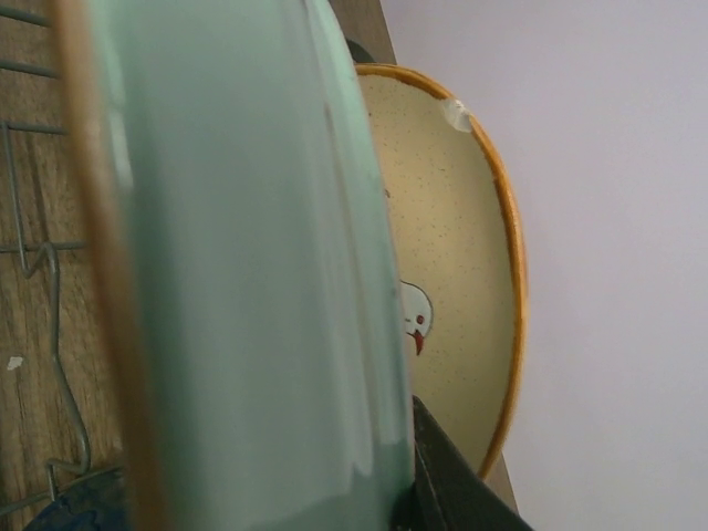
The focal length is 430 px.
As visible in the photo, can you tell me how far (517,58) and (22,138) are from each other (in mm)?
373

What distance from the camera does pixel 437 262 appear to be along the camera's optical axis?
16.1 cm

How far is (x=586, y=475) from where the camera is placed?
0.377 m

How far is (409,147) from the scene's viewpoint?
0.535 ft

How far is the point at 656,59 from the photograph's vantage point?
309mm

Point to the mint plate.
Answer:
(245,278)

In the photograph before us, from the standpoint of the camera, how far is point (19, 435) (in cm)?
19.2

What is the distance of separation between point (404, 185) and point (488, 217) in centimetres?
4.5

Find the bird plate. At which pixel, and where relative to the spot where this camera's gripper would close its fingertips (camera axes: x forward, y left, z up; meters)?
(465, 254), offset (0.054, -0.038, 0.038)

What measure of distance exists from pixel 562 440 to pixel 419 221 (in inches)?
12.93

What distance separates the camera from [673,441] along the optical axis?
32.8cm

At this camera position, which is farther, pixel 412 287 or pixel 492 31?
pixel 492 31

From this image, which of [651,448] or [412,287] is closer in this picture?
[412,287]

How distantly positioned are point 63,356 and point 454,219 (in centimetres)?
19.6

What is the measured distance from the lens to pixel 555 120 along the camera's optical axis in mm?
362

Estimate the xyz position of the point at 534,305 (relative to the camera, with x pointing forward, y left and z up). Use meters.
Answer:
(0.393, -0.167, -0.037)

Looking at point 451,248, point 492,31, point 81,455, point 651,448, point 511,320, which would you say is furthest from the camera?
point 492,31

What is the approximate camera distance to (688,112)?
0.299m

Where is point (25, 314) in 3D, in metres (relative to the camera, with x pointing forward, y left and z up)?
(0.203, 0.155, -0.024)
